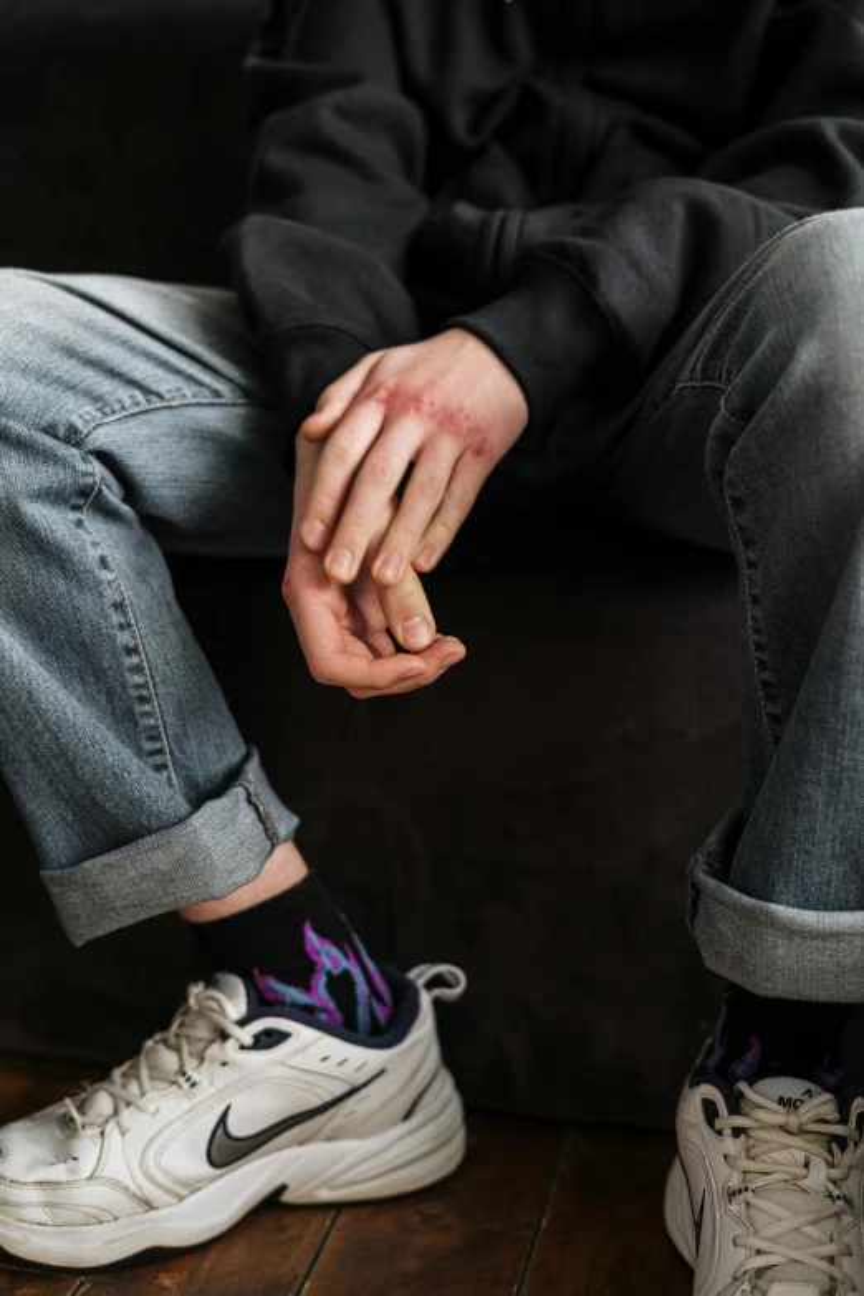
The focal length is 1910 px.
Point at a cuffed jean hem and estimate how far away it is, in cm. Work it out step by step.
Position in the image: (176, 861)
Edges: (60, 917), (285, 808)
Apparent size = √((285 − 60)² + (917 − 808)²) = 250 px
True size ≈ 15.5 cm
Depth = focal length × true size / apparent size = 1910 × 15.5 / 250 = 118.4 cm
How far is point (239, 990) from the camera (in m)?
1.228
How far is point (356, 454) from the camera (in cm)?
113.5
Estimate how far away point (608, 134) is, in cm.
143.0
